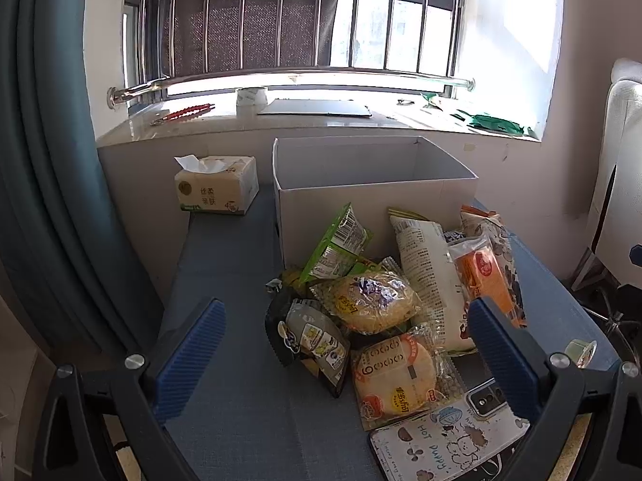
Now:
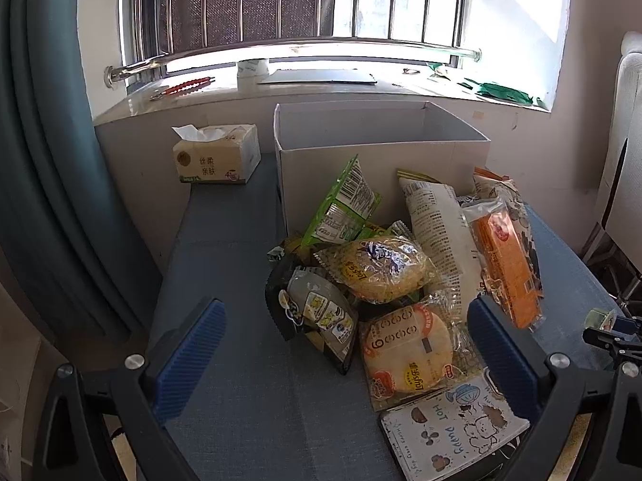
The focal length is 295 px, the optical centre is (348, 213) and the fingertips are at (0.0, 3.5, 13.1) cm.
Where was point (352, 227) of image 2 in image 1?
[345, 264]
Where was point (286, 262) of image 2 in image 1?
[284, 295]
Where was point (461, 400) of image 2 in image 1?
[444, 421]
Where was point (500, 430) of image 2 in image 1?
[481, 448]
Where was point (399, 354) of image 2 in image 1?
[387, 380]
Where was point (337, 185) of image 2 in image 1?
[332, 228]
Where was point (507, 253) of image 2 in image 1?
[489, 287]
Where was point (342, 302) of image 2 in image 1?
[335, 333]
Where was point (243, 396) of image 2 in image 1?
[244, 416]
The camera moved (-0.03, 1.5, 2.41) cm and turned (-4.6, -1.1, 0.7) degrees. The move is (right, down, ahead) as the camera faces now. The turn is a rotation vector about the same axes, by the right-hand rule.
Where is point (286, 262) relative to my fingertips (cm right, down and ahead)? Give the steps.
Same point in image 1: (284, 295)
Lens distortion: small
With the camera's turn undone = (284, 295) rotated by (4.6, 1.1, -0.7) degrees = (292, 270)
Disparity in y = 270 − 262 = 8 px, too small to triangulate
Estimated depth ≈ 26.1 cm
Right of the camera = (x − centre x) × depth ÷ focal length = (286 − 348) × 26.1 ÷ 295 = -5.5 cm
Down from the camera = (y − centre y) × depth ÷ focal length = (262 − 213) × 26.1 ÷ 295 = 4.3 cm
From the fingertips = (right, down, depth) − fingertips = (-5.5, 4.3, 26.1) − (0.0, 3.5, 13.1) = (-5.5, 0.8, 13.0) cm
If I closed now, would that point be between the fingertips? no
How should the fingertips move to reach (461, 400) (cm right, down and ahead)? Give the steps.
Same point in image 1: (444, 421)
Lens distortion: large, but it has little effect on this depth
With the camera's turn undone = (444, 421) rotated by (4.6, 1.1, -0.7) degrees = (448, 387)
Disparity in x = 448 − 461 = -13 px
Pixels from centre = 448 − 348 = 100 px
Depth = (focal length × move right − pixels from centre × move ahead) ÷ disparity = (295 × (-0.03) − 100 × 2.41) ÷ (-13) = (-8.85 − 241) ÷ (-13) = -249.85 ÷ (-13) = 19.2 cm
Right of the camera ≈ 9.2 cm
Down from the camera ≈ 15.3 cm
From the fingertips = (right, down, depth) − fingertips = (9.2, 15.3, 19.2) − (0.0, 3.5, 13.1) = (9.2, 11.8, 6.1) cm
If I closed now, would that point be between the fingertips? no
